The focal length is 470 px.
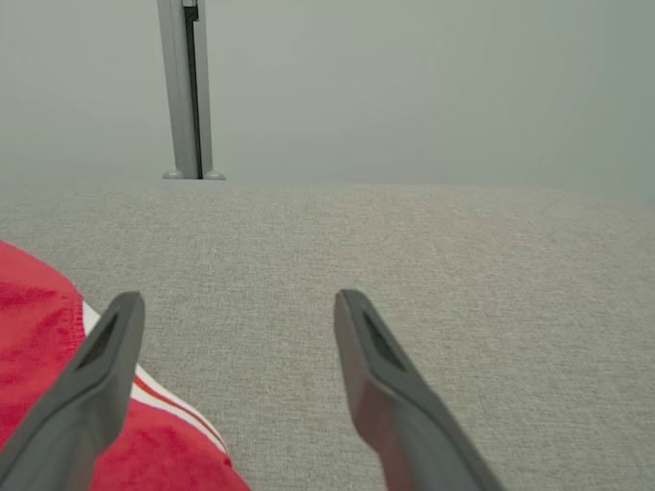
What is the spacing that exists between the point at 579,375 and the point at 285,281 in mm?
160

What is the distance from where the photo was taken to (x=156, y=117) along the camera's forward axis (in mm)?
744

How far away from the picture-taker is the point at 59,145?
0.749 metres

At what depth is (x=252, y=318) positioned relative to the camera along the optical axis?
10.30 inches

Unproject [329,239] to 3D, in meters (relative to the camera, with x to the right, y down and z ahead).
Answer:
(0.001, -0.004, 0.352)

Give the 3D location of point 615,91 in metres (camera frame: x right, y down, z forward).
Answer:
(0.418, -0.227, 0.790)

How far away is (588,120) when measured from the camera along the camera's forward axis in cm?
81.0

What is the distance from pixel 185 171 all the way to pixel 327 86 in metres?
0.275

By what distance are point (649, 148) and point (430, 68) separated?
0.377 metres

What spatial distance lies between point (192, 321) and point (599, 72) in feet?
2.473

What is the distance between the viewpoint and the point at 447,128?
31.45 inches

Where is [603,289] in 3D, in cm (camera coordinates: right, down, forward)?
(17.0, 2.8, 33.2)

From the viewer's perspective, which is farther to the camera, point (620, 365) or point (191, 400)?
point (620, 365)

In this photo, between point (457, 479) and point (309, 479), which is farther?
point (309, 479)

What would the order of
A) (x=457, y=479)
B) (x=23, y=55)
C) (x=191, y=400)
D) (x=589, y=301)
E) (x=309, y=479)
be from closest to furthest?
(x=457, y=479) → (x=309, y=479) → (x=191, y=400) → (x=589, y=301) → (x=23, y=55)

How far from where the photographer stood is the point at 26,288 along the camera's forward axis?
0.659 feet

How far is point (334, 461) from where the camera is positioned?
0.195 m

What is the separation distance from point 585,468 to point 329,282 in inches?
6.04

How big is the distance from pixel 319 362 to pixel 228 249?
0.122 metres

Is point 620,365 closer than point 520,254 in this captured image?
Yes

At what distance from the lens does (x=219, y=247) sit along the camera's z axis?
0.328 metres

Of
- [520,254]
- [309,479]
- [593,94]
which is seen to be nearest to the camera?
[309,479]

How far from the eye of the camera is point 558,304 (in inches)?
12.24
